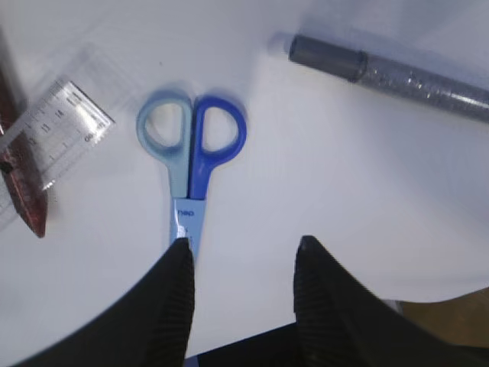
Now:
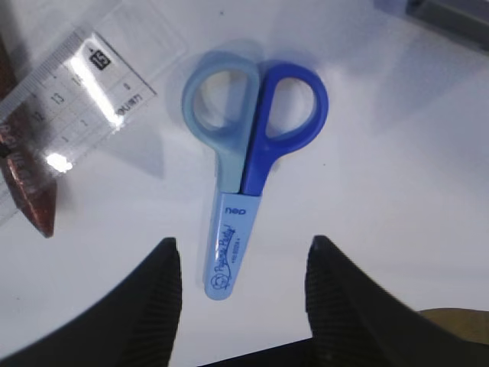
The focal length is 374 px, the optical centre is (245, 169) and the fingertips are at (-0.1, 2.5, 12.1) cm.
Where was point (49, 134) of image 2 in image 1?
[40, 155]
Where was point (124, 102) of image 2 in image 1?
[92, 128]
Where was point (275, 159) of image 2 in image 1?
[212, 169]
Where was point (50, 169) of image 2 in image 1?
[41, 181]
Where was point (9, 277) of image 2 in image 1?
[9, 277]
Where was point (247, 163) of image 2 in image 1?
[191, 174]
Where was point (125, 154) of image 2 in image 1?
[98, 170]
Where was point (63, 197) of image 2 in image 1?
[53, 206]
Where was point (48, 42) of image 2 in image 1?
[39, 90]
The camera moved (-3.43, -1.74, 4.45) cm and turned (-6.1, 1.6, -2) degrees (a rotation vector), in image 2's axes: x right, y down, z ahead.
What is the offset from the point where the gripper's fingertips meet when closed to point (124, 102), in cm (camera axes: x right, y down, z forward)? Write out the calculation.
Same point in image 1: (92, 128)
Lens distortion: small
Without the rotation = (92, 128) rotated by (6.1, -1.6, 2) degrees = (79, 81)
Shift in x = 79 - 124 = -45 px
Pixels from centre = 79 - 245 = -166 px
Depth = (focal length * move right - pixels from centre * move ahead) / shift = (374 * (-3.43) - (-166) * 4.45) / (-45) = (-1282.82 - (-738.7)) / (-45) = -544.12 / (-45) = 12.1 cm
Right of the camera = (x - centre x) * depth / focal length = (124 - 245) * 12.1 / 374 = -3.9 cm
Down from the camera = (y - centre y) * depth / focal length = (102 - 169) * 12.1 / 374 = -2.2 cm
From the fingertips = (right, down, depth) - fingertips = (-3.9, -2.2, 12.1) - (-0.1, 2.5, 12.1) = (-3.8, -4.7, 0.0) cm
Between the fingers? no
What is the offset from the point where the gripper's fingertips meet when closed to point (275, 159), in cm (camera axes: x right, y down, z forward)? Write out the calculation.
Same point in image 1: (212, 169)
Lens distortion: small
Without the rotation = (212, 169) rotated by (6.1, -1.6, 2) degrees = (202, 128)
Shift in x = 202 - 275 = -73 px
Pixels from centre = 202 - 245 = -43 px
Depth = (focal length * move right - pixels from centre * move ahead) / shift = (374 * (-3.43) - (-43) * 4.45) / (-73) = (-1282.82 - (-191.35)) / (-73) = -1091.47 / (-73) = 15.0 cm
Right of the camera = (x - centre x) * depth / focal length = (275 - 245) * 15.0 / 374 = 1.2 cm
Down from the camera = (y - centre y) * depth / focal length = (159 - 169) * 15.0 / 374 = -0.4 cm
From the fingertips = (right, down, depth) - fingertips = (1.2, -0.4, 15.0) - (-0.1, 2.5, 12.1) = (1.3, -2.9, 2.9) cm
Between the fingers? no
